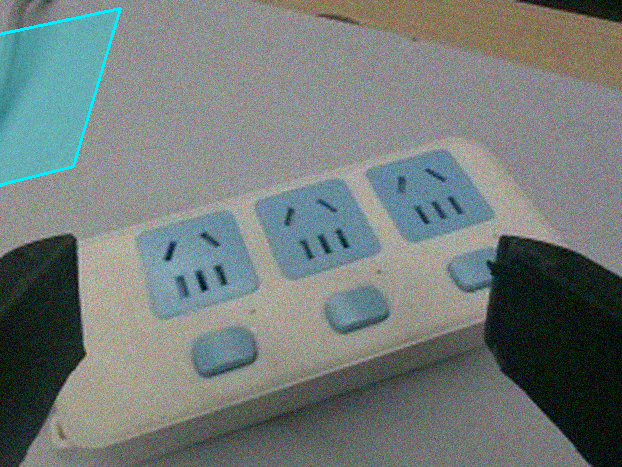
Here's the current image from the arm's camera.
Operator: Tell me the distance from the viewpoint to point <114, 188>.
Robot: Roughly 22.6cm.
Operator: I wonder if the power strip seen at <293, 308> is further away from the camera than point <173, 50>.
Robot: Nope.
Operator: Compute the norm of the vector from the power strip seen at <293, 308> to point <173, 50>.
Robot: Roughly 18.5cm.
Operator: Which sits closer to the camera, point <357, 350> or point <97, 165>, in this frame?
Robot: Point <357, 350>.
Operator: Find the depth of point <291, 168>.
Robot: Roughly 23.8cm.
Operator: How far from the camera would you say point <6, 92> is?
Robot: Roughly 25.4cm.
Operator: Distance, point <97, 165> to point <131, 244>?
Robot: Roughly 7.8cm.
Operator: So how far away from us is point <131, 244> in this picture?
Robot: Roughly 17.3cm.
